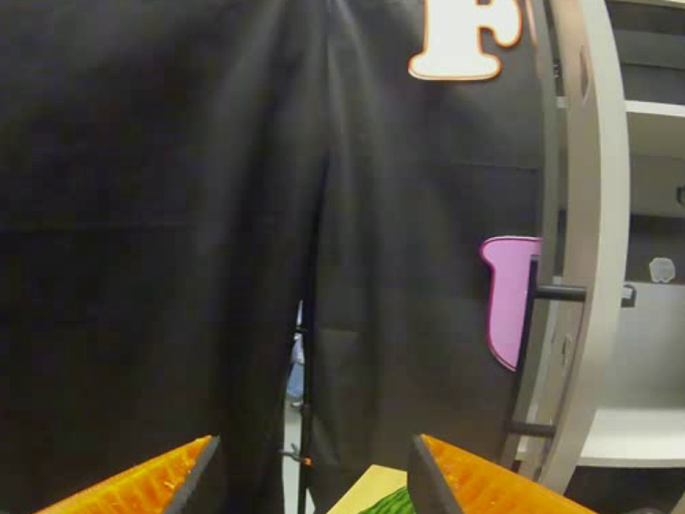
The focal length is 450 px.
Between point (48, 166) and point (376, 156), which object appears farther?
point (376, 156)

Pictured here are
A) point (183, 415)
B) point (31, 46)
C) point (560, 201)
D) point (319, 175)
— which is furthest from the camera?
point (319, 175)

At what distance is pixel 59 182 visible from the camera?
0.35m

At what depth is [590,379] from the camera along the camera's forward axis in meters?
0.20

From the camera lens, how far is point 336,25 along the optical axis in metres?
0.78

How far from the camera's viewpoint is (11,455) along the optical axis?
0.983 ft

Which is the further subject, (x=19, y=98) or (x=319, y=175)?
(x=319, y=175)

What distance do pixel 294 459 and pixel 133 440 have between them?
592 mm

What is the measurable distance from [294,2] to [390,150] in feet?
1.20

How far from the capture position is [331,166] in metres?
0.78

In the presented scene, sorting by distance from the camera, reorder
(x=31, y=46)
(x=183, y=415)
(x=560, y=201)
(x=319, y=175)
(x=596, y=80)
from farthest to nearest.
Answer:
(x=319, y=175) → (x=183, y=415) → (x=560, y=201) → (x=31, y=46) → (x=596, y=80)

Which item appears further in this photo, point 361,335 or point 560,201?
point 361,335

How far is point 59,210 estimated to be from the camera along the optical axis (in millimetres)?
354

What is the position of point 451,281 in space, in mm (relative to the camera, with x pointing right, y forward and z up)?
(199, 788, -52)

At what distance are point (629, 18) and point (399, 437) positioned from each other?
95.7 cm

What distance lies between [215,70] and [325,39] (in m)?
0.35

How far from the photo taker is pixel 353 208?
0.79 meters

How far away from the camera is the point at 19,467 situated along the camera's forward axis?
30.6cm

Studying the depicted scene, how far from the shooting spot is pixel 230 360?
2.038 ft

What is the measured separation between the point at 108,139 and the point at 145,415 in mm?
366

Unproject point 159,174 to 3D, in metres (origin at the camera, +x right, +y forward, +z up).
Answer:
(-0.208, 0.463, 0.107)

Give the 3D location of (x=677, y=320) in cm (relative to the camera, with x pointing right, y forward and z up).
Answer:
(56.0, 57.3, -12.2)

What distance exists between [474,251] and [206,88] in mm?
535
